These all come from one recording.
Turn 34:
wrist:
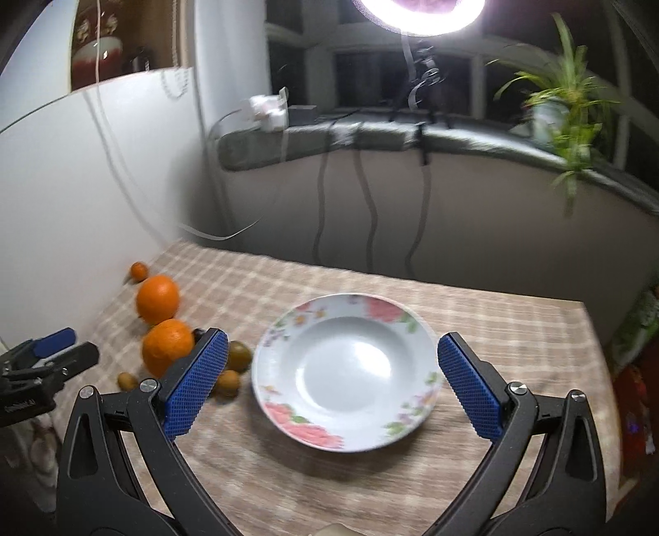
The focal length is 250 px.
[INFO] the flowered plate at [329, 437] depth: 17.0cm
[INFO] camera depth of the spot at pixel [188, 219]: 52.9cm
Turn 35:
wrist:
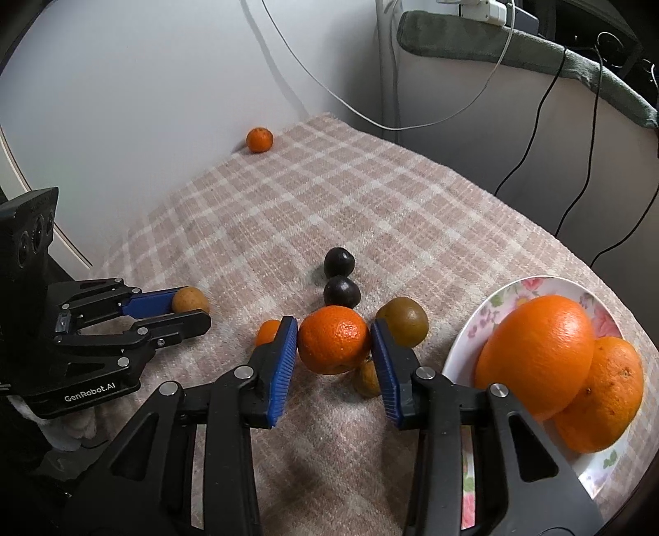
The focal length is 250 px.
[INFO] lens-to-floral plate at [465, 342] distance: 11.8cm
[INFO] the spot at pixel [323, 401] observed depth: 13.4cm
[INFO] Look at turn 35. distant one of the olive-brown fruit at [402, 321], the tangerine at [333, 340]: the olive-brown fruit
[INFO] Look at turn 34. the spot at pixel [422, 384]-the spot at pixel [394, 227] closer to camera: the spot at pixel [422, 384]
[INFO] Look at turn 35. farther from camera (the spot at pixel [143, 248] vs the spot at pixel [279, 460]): the spot at pixel [143, 248]
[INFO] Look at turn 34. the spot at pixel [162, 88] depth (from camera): 35.0cm
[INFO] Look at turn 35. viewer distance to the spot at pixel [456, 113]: 32.5cm
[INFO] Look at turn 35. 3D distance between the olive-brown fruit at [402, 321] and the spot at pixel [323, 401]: 6.6cm
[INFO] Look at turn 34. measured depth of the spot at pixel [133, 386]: 20.0cm
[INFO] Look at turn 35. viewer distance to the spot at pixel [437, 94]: 33.3cm
